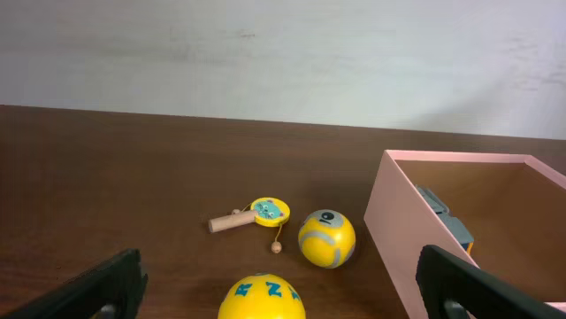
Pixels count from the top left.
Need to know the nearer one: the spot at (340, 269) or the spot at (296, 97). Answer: spot at (340, 269)
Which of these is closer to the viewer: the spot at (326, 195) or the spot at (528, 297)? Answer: spot at (528, 297)
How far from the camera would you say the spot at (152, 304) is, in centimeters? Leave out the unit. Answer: 25.1
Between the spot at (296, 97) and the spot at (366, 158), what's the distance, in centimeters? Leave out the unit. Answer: 19.3
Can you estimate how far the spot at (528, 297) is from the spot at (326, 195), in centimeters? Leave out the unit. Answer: 34.9
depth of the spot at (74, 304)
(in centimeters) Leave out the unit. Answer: 6.4
